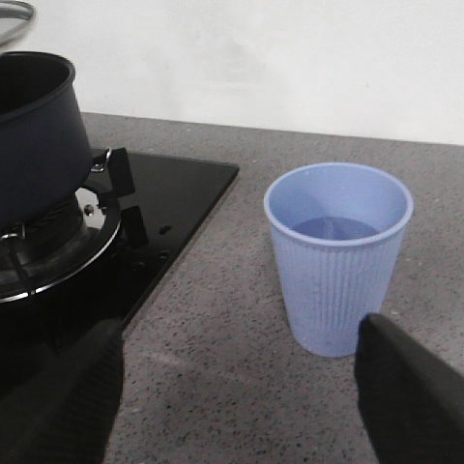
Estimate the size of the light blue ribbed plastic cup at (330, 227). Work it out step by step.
Real size ≈ 11.9 cm
Edge pixels: (294, 336), (352, 164)
Size in pixels = √((352 − 294)² + (336 − 164)²) = 182 px
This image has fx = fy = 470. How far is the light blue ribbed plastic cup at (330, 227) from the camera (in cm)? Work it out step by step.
Distance from the camera = focal length × real size ÷ size in pixels = 470 × 11.9 ÷ 182 = 30.7 cm
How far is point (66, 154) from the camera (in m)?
0.36
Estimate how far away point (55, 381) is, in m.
0.08
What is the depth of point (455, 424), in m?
0.07
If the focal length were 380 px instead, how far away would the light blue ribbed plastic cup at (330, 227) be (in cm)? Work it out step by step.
Distance from the camera = focal length × real size ÷ size in pixels = 380 × 11.9 ÷ 182 = 24.8 cm
